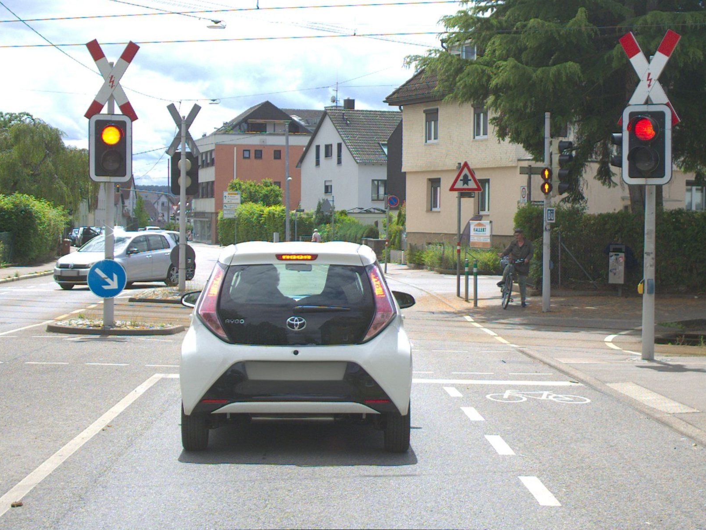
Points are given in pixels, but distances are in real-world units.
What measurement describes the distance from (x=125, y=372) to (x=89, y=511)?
27.5ft

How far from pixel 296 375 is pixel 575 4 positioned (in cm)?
2245

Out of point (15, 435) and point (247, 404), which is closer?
point (247, 404)

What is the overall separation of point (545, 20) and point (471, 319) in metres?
7.51

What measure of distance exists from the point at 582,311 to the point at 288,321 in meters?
21.4

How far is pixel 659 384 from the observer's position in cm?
1606

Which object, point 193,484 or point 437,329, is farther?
point 437,329

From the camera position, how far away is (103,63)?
22370mm

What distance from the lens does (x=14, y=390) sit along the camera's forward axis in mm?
14660

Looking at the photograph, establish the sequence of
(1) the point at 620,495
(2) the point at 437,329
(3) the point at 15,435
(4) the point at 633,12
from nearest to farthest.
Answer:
(1) the point at 620,495
(3) the point at 15,435
(2) the point at 437,329
(4) the point at 633,12

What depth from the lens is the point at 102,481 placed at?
9271mm

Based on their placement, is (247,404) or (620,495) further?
(247,404)

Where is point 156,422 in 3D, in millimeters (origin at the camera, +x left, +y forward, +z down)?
(1605, 12360, 1275)

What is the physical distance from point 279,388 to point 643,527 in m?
2.91

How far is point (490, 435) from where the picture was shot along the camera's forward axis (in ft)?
38.6

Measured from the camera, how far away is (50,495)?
8.86 meters

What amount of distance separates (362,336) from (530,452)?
1.61 m

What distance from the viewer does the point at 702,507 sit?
28.7 ft

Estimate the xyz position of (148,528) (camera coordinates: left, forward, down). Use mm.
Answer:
(1065, 7850, 1359)

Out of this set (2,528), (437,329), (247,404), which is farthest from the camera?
(437,329)

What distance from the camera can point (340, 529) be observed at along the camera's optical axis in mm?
7879

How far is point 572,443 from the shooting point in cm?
1141

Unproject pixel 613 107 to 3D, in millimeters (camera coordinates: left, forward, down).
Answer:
(-5909, 34334, -3540)
